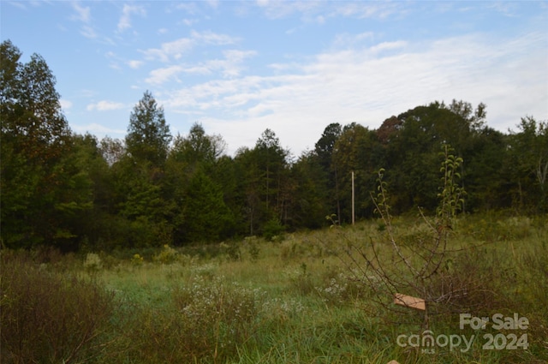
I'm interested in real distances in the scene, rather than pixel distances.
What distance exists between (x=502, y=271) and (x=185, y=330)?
3.80 metres

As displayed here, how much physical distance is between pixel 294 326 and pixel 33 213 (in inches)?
810

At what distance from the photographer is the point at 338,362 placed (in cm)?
264

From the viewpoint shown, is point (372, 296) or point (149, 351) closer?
point (149, 351)

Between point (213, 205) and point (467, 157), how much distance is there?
23.3 metres

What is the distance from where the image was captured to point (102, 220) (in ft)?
80.9

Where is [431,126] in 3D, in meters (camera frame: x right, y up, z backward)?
(16.65, 5.90, -39.41)

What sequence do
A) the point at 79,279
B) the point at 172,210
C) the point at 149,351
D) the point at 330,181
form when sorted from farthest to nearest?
1. the point at 330,181
2. the point at 172,210
3. the point at 79,279
4. the point at 149,351

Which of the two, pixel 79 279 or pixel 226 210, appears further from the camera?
pixel 226 210

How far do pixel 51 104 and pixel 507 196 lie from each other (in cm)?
3321

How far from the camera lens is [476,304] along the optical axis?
3.12 meters

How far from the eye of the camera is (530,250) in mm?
6465

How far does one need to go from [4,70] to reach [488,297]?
23162 millimetres

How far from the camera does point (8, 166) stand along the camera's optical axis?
58.2ft

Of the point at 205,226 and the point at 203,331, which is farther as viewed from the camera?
the point at 205,226

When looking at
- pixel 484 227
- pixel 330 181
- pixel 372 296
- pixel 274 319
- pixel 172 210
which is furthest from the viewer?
pixel 330 181

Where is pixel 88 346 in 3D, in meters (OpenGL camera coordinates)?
(-1.65, -1.46, -3.31)

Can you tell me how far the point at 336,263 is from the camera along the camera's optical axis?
832 centimetres

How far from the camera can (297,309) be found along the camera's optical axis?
4266mm

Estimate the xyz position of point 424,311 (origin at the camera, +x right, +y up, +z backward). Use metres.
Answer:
(1.21, -1.04, -2.99)

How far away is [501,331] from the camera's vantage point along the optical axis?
3.10 m

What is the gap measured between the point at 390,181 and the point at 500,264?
36.0 metres

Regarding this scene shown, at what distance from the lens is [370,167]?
44.0m
